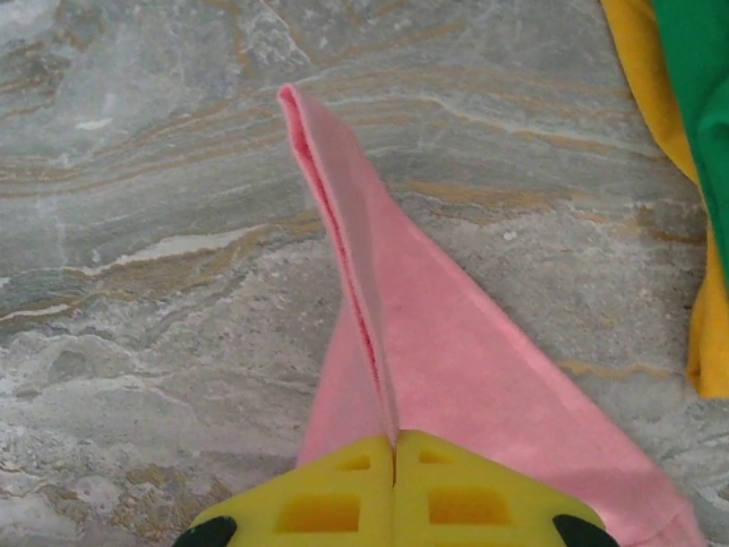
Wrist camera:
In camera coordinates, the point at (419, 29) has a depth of 17 centimetres.
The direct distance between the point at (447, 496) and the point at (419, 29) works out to 15 centimetres.
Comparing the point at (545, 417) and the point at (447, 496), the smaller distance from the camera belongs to the point at (447, 496).
